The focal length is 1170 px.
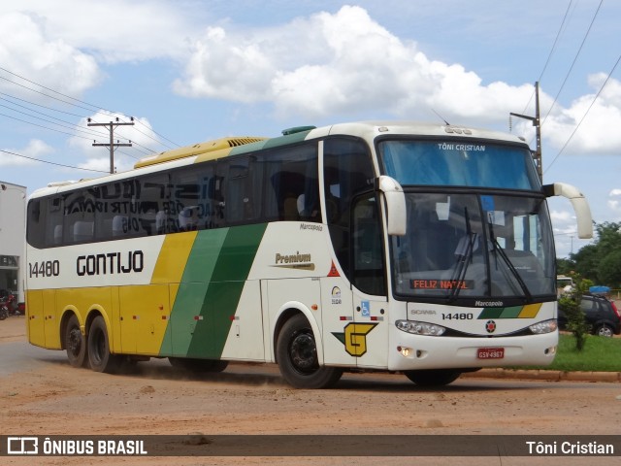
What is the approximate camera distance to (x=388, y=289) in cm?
1499

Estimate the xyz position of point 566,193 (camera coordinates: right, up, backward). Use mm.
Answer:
(3516, 540, -16094)

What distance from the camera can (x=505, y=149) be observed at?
1631 centimetres

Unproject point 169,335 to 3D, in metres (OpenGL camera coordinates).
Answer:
(-2.45, -1.78, -20.33)

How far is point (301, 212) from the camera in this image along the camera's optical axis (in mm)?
16703

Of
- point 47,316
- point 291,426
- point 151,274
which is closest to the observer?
point 291,426

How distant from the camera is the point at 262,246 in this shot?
57.8 ft

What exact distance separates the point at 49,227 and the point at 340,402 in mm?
12794

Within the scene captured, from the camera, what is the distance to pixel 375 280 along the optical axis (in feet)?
50.0

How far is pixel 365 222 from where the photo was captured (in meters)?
15.5

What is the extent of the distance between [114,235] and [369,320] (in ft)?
26.9

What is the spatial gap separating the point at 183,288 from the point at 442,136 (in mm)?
5999

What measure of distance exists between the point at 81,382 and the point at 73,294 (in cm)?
449

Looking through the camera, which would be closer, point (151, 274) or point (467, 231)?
point (467, 231)

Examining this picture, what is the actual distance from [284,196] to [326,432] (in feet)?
22.1

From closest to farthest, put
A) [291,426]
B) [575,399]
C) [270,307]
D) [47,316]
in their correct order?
[291,426] < [575,399] < [270,307] < [47,316]

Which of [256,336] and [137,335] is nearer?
[256,336]

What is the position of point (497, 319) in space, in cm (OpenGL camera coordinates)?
(245, -114, -1533)

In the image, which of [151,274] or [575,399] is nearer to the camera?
[575,399]

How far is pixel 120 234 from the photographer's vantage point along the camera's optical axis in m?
21.9

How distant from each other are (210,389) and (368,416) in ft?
18.0

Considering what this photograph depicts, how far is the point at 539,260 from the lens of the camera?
51.7 feet

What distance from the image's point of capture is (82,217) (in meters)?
23.5
